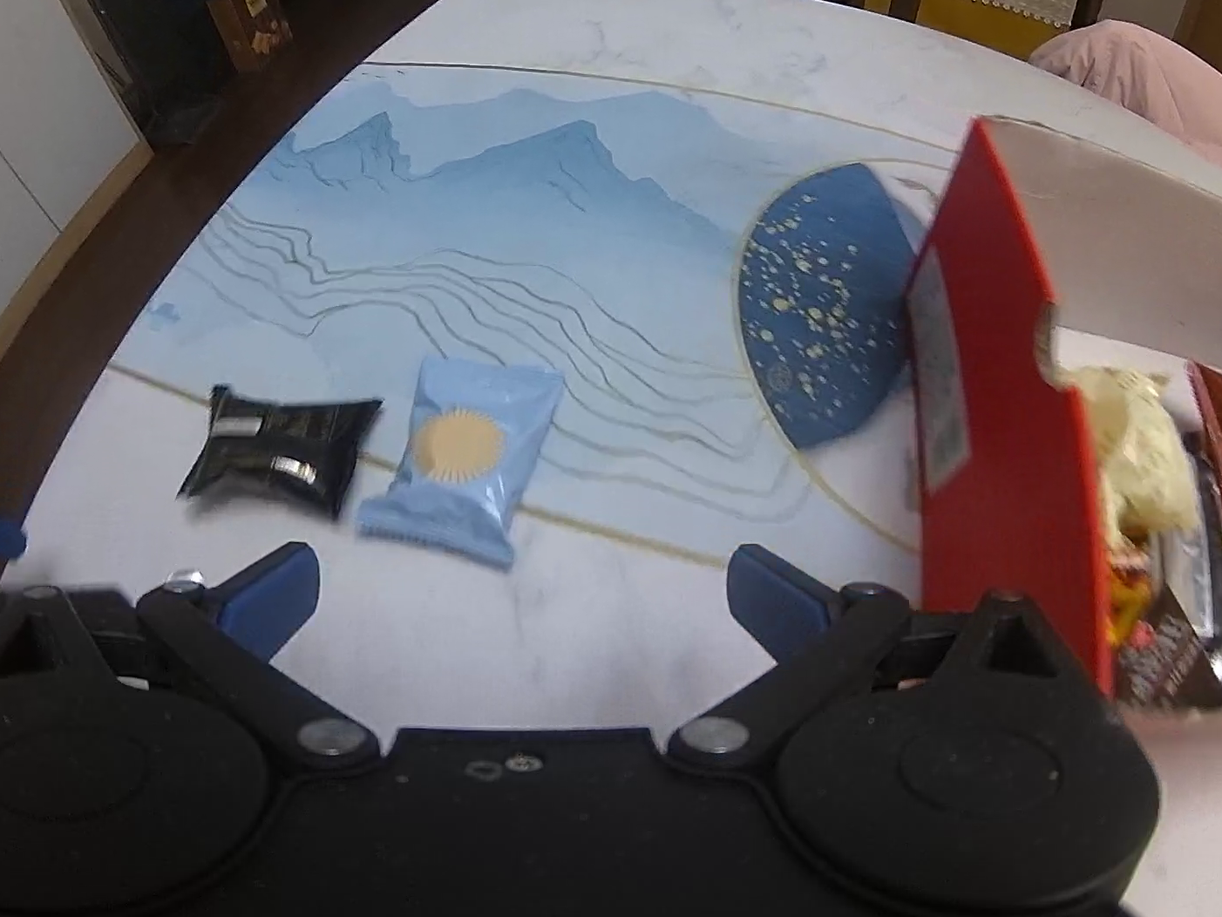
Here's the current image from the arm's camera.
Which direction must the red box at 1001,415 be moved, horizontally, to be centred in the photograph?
Left
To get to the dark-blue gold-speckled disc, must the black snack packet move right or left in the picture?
Right
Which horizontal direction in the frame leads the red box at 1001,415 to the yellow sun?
Left
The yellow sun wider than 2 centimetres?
Yes
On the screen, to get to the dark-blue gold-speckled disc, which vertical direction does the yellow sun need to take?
Up
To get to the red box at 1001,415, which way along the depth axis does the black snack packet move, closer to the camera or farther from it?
Closer
